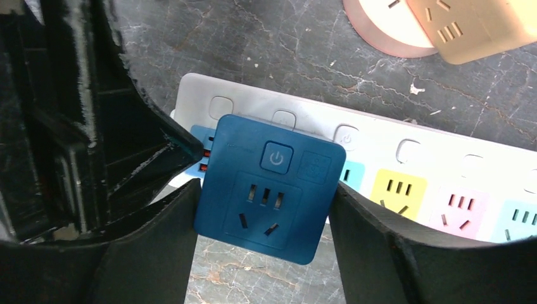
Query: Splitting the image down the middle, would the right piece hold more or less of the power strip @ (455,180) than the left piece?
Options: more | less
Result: more
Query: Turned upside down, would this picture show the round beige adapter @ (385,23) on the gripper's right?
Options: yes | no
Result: no
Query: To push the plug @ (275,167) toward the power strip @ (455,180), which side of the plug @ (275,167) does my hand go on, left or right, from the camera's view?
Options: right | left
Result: left
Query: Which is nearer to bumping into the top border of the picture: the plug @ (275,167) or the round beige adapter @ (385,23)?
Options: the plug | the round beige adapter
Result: the round beige adapter
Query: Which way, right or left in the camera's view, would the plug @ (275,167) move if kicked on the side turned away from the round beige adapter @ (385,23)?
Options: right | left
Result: right
